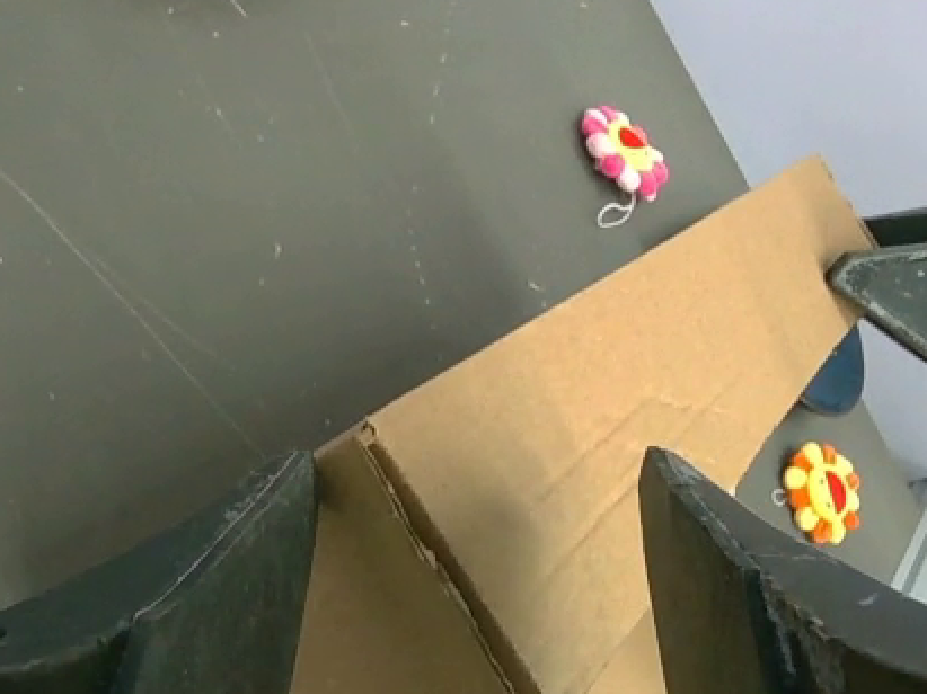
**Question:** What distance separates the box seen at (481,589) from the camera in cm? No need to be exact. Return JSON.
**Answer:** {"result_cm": 14}

